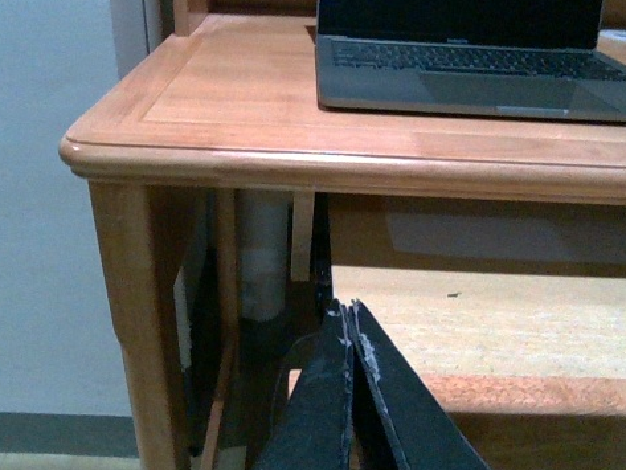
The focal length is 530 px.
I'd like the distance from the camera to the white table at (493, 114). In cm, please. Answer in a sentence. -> This image doesn't seem to have a white table in it.
Along the optical axis, what's the offset from the desk leg at (138, 322) to the spot at (5, 278)? In cm, please. Answer in a sentence. -> The distance from the camera to the spot at (5, 278) minus the distance to the desk leg at (138, 322) comes out to 30.8 cm.
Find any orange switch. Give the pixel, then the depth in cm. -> No orange switch in view, so I can't say.
